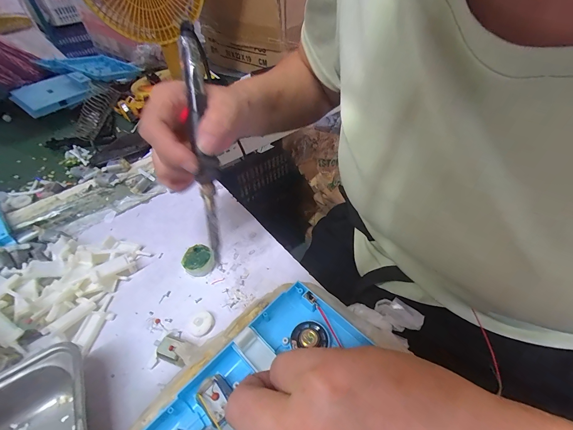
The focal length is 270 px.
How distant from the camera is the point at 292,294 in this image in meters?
0.23

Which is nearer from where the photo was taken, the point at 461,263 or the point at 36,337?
the point at 461,263

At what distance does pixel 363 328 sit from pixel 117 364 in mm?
215

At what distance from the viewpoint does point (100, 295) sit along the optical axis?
0.931 feet

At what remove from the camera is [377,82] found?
20.3cm

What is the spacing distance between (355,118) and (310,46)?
15.6cm

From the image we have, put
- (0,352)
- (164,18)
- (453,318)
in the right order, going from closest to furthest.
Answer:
1. (0,352)
2. (453,318)
3. (164,18)

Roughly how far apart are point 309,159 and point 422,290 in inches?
21.25

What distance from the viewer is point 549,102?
0.14 metres

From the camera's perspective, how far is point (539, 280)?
0.549ft

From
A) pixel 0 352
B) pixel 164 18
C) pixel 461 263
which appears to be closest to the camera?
pixel 461 263

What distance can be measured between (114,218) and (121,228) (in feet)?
0.09

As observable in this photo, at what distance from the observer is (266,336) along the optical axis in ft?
0.71

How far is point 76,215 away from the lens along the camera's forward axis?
14.67 inches

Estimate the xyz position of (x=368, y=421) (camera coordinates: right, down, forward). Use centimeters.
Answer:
(3.3, 8.4, 10.9)

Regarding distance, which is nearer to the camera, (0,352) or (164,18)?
(0,352)

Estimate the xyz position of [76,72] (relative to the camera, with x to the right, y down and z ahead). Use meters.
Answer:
(-0.491, -0.334, 0.631)

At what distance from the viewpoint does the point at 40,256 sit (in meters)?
0.31

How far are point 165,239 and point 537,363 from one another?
0.43 metres

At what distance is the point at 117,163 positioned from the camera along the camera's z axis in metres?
0.40

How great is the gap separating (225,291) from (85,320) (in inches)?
5.32

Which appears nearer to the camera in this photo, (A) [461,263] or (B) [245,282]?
(A) [461,263]

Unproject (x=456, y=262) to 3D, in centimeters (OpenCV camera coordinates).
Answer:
(13.1, 3.7, 20.8)
